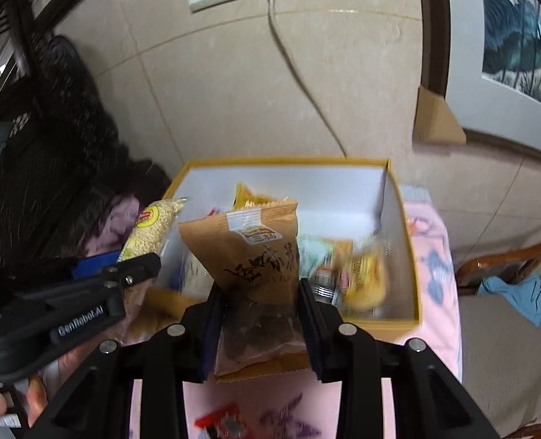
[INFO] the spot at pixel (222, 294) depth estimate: 10.3 centimetres.
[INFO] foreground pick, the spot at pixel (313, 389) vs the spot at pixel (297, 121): The spot at pixel (313, 389).
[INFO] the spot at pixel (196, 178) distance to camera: 38.3 centimetres.
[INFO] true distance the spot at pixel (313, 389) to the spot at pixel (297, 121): 39.9 centimetres.
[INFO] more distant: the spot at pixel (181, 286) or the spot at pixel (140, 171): The spot at pixel (140, 171).
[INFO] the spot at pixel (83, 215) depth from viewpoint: 39.9 centimetres.
